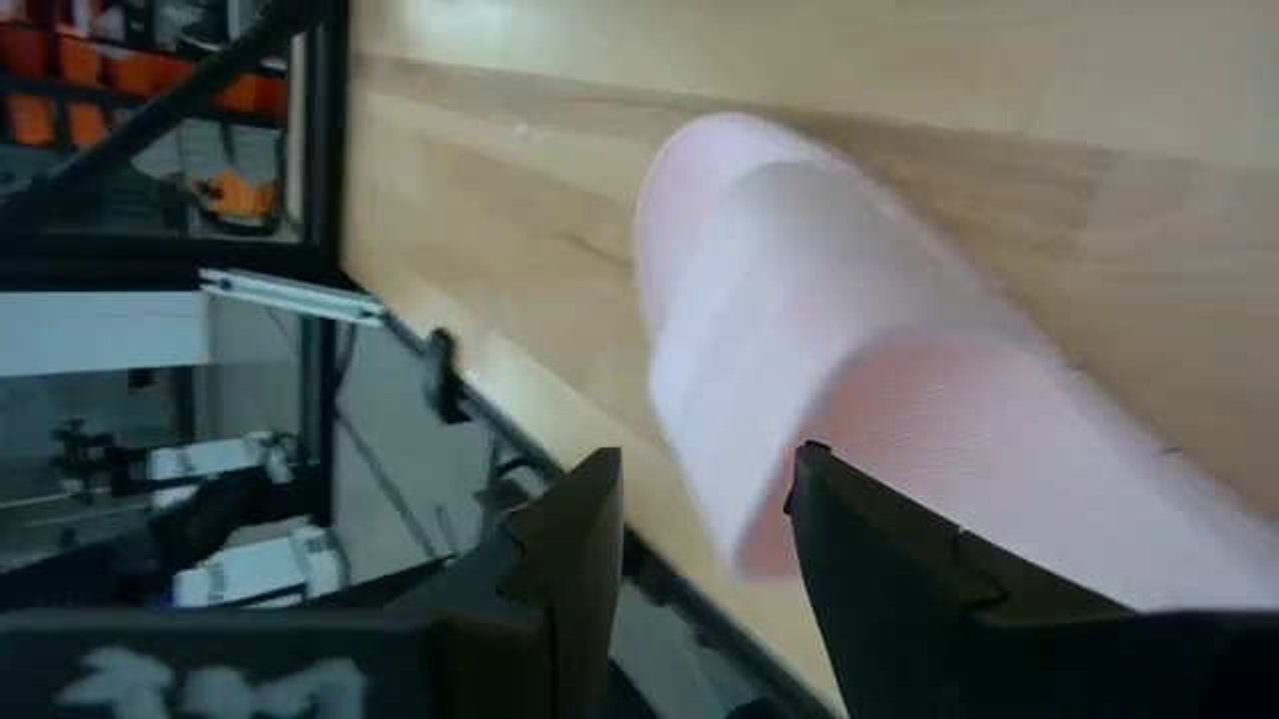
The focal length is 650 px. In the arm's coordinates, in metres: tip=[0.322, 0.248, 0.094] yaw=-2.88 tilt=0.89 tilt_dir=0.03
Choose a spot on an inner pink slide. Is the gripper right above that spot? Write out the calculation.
Inner pink slide: at (836, 338)
Spot straight below the gripper: (971, 388)
Offset right in the picture ≈ -0.011 m
Offset up in the picture ≈ 0.017 m
Picture right, in the arm's axes = (cos(yaw), sin(yaw)) = (cos(-2.88), sin(-2.88)) = (-0.966, -0.259)
Picture up, in the arm's axes = (-sin(yaw), cos(yaw)) = (0.259, -0.966)
Move = offset right × picture right + offset up × picture up = -0.011 × (-0.966, -0.259) + 0.017 × (0.259, -0.966) = (0.015, -0.014) m
New position = tip + move = (0.322, 0.248) + (0.015, -0.014) = (0.337, 0.234) m
Distance to move = √(0.015² + (-0.014)²) = 0.021 m
Lined up (within 0.02 m)? 0.021 ≥ 0.02, so no
